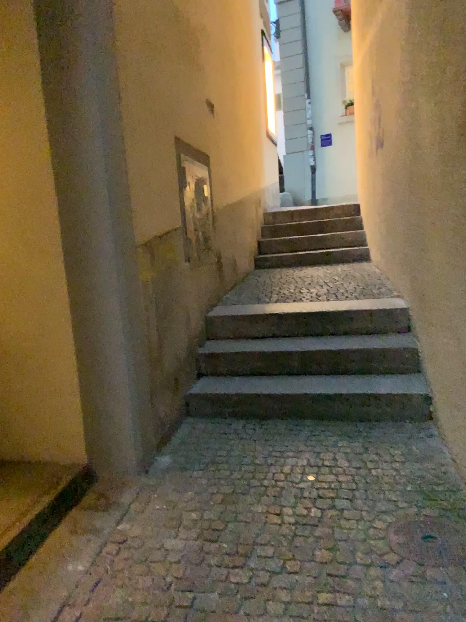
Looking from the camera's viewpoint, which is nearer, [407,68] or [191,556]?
[191,556]

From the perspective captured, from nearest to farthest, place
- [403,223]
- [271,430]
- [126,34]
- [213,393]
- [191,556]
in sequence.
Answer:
[191,556], [126,34], [271,430], [213,393], [403,223]

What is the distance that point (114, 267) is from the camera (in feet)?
7.56

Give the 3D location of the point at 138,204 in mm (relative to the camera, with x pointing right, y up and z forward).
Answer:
(-446, 477, 2457)

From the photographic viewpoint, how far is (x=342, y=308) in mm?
3580

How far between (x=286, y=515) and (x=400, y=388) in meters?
1.20

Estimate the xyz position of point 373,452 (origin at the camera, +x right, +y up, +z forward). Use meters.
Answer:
(0.70, -0.73, 2.53)

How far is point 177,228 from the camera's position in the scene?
305 cm

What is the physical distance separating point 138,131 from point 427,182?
4.75 feet

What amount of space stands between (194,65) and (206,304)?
1.64 m

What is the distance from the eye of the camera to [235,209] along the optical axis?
15.6 ft

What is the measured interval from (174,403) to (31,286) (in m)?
1.03

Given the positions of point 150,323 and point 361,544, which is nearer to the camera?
point 361,544

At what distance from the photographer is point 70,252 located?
91.1 inches

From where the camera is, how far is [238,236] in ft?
16.2

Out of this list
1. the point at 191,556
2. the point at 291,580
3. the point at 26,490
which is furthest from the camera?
the point at 26,490

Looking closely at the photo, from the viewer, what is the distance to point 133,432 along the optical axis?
2377mm

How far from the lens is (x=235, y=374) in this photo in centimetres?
338

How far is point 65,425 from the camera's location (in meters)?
2.45

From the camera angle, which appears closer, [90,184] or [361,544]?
[361,544]

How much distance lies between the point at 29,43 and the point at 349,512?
2376 mm

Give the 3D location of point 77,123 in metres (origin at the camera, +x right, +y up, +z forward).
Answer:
(-0.67, 0.78, 2.22)

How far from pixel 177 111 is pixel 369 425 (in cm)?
214
